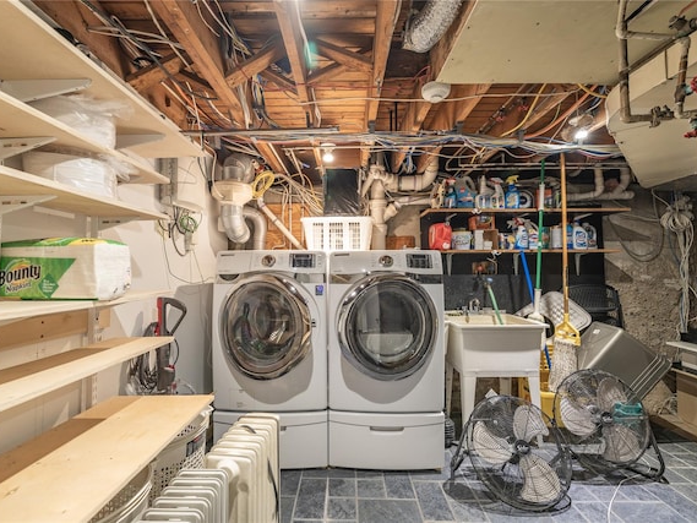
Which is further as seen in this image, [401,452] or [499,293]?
[499,293]

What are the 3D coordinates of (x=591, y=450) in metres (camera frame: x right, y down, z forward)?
(1.86, 1.45, 2.70)

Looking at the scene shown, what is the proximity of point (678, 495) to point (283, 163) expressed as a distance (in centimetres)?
382

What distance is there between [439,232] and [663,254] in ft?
7.77

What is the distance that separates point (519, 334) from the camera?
2.64 m

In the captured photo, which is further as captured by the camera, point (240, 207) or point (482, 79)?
point (240, 207)

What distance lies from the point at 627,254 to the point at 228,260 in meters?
3.93

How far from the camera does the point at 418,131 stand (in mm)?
2430

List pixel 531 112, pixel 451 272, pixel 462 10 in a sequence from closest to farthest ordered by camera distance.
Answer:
pixel 462 10, pixel 531 112, pixel 451 272

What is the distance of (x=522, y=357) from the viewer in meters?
2.65

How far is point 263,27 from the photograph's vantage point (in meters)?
1.70

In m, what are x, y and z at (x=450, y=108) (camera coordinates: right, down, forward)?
(0.70, -1.06, 2.39)

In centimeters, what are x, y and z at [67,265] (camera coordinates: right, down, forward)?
(-90, 1, 105)

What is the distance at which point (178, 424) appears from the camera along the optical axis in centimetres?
129

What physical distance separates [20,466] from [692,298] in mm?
5110

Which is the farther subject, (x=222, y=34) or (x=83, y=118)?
(x=222, y=34)

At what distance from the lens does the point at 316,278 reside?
8.03 ft

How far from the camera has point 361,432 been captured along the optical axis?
7.83 ft

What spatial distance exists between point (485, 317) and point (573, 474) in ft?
4.20

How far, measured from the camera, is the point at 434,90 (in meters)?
1.84

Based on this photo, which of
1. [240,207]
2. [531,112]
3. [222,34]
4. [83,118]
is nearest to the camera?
[83,118]

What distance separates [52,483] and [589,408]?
9.30 ft

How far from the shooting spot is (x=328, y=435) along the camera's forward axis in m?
2.42
